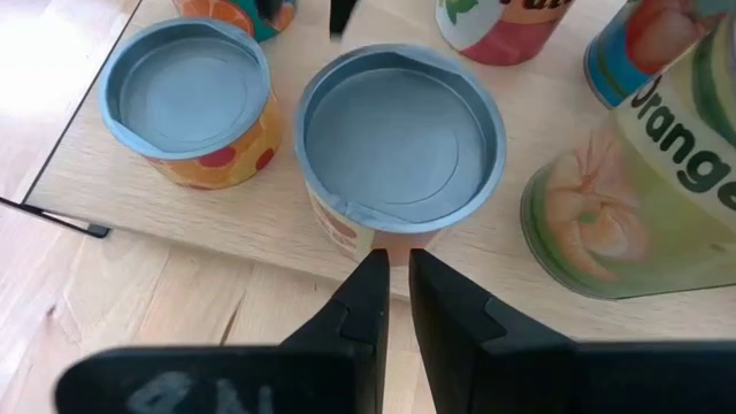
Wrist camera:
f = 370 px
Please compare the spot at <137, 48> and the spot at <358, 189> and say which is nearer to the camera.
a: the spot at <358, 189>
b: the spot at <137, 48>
a

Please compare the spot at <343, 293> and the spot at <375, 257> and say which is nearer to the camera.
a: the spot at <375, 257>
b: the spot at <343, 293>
b

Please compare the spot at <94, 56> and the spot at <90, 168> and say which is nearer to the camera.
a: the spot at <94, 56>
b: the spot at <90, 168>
b

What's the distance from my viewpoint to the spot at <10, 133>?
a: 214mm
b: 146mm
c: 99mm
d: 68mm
a

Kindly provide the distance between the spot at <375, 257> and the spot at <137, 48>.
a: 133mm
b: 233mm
a

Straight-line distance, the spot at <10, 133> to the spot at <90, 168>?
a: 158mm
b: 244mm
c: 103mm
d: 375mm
c

